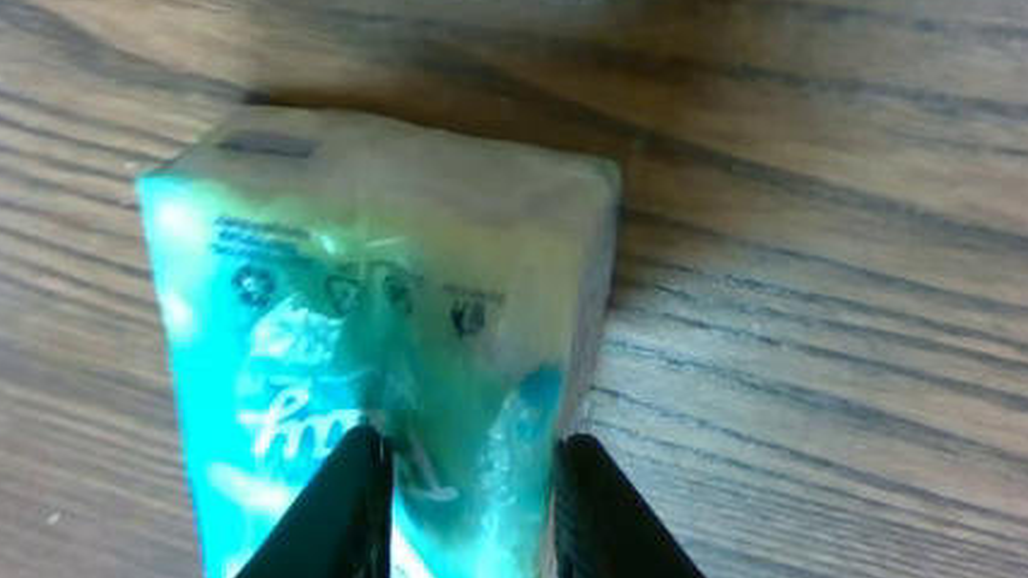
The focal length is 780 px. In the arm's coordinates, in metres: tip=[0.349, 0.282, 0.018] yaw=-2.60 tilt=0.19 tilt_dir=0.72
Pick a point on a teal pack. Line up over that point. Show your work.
Teal pack: pixel (381, 249)
Where the gripper would land: (492, 470)
Offset right in the picture ≈ -0.012 m
Offset up in the picture ≈ 0.031 m
Picture right, in the arm's axes = (cos(yaw), sin(yaw)) = (cos(-2.60), sin(-2.60)) = (-0.857, -0.516)
Picture up, in the arm's axes = (-sin(yaw), cos(yaw)) = (0.516, -0.857)
Move = offset right * picture right + offset up * picture up = -0.012 * (-0.857, -0.516) + 0.031 * (0.516, -0.857) = (0.026, -0.020) m
Goal = tip + move = (0.349, 0.282) + (0.026, -0.020) = (0.375, 0.262) m
Distance to move = sqrt(0.026^2 + (-0.020)^2) = 0.033 m
Lined up before moving (within 0.02 m)? 0.033 >= 0.02, so no
